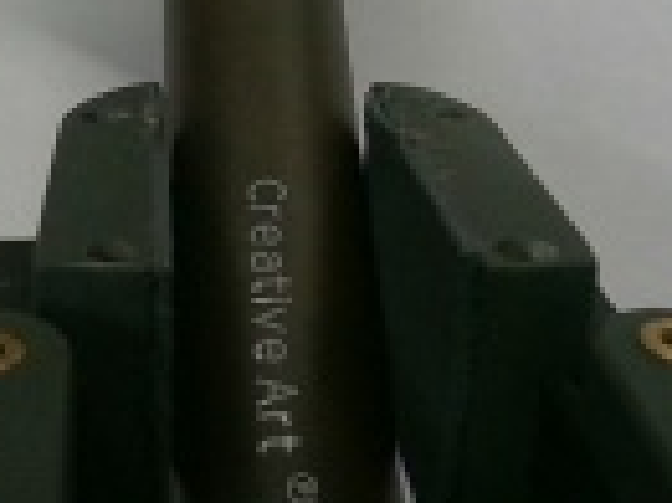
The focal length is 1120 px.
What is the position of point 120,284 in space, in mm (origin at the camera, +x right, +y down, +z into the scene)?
(-14, 2, 73)

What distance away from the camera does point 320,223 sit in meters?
0.09

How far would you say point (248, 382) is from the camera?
0.08m

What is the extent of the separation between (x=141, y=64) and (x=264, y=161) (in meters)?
0.07

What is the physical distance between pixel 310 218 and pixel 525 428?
2.4 centimetres

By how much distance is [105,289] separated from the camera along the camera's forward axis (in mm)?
73

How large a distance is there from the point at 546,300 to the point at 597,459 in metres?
0.01

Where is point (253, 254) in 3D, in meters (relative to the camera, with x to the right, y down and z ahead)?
(-0.007, 0.000, 0.088)

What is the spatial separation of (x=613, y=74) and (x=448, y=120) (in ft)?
0.21

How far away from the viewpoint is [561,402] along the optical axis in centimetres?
7.8

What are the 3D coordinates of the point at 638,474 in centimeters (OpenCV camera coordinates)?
(1.7, 1.3, 6.8)

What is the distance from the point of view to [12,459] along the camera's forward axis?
0.201 ft

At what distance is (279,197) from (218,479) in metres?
0.02

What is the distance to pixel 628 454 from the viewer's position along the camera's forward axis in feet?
0.23

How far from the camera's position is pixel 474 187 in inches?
3.34

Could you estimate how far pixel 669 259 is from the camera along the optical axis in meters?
0.14

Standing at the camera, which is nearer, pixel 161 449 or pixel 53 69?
pixel 161 449

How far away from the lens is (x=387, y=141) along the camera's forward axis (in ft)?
0.30

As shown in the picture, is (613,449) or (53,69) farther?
(53,69)

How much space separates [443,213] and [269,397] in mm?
18
